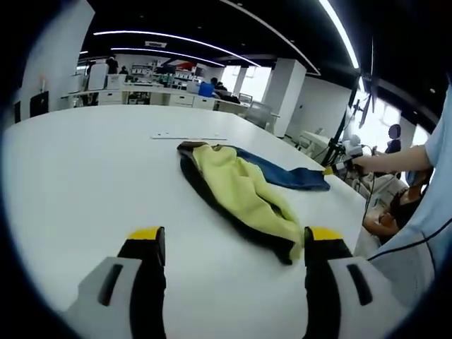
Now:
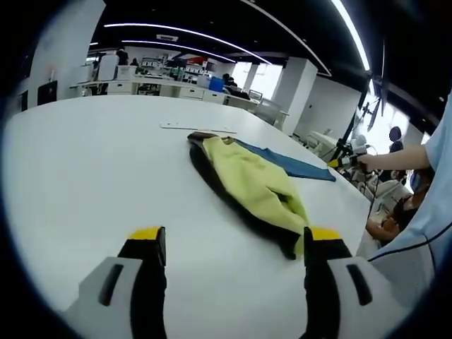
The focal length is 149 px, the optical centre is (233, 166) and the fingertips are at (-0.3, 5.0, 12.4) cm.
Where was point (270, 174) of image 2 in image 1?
[261, 181]
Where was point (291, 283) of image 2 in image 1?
[288, 288]
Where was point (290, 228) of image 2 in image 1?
[284, 236]
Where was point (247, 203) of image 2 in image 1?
[239, 213]
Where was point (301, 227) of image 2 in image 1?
[296, 233]
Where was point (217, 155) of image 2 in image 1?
[207, 164]
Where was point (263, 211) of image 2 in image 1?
[256, 220]
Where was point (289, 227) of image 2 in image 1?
[282, 234]
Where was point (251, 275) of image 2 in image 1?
[247, 283]
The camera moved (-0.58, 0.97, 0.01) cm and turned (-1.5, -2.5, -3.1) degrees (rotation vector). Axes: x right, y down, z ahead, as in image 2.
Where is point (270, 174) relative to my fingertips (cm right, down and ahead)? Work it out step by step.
In image 1: (261, 181)
Lens distortion: small
Without the rotation = (261, 181) rotated by (1.5, 2.5, 3.1) degrees = (267, 179)
Shift in y = 179 − 174 = 5 px, too small to triangulate
Estimated depth ≈ 35.1 cm
Right of the camera ≈ 9.1 cm
Down from the camera ≈ 1.9 cm
From the fingertips = (right, down, depth) − fingertips = (9.1, 1.9, 35.1) − (-0.3, 5.0, 12.4) = (9.4, -3.1, 22.7) cm
If I closed now, would that point be between the fingertips? no
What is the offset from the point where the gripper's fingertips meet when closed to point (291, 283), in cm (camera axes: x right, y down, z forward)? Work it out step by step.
In image 1: (288, 288)
Lens distortion: too large to triangulate
Estimated depth ≈ 14.0 cm
Right of the camera ≈ 7.7 cm
Down from the camera ≈ 15.6 cm
From the fingertips = (right, down, depth) − fingertips = (7.7, 15.6, 14.0) − (-0.3, 5.0, 12.4) = (8.0, 10.6, 1.6) cm
If I closed now, would that point be between the fingertips? no
